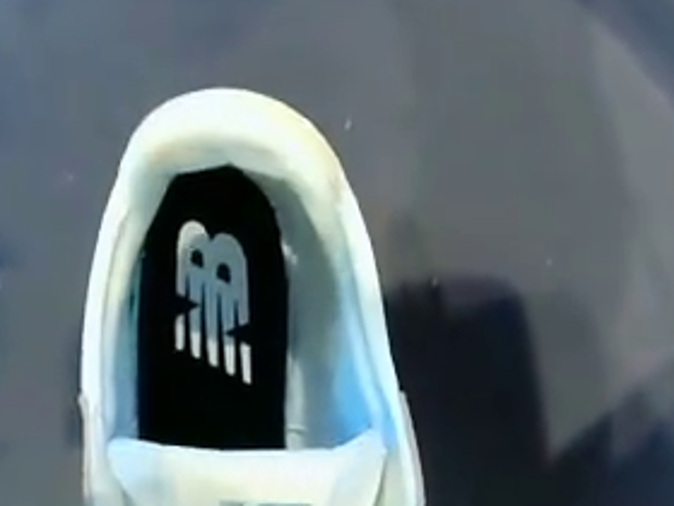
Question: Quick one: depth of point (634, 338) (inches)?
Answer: 9.8 in from the camera.

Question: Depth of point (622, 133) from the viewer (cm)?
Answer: Maybe 26.7 cm.

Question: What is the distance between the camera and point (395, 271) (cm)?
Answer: 23.2 cm or so.

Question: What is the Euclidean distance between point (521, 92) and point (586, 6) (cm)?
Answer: My estimate is 10.6 cm.

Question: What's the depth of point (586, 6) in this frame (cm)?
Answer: That's 28.1 cm.

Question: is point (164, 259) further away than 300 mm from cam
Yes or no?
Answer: no

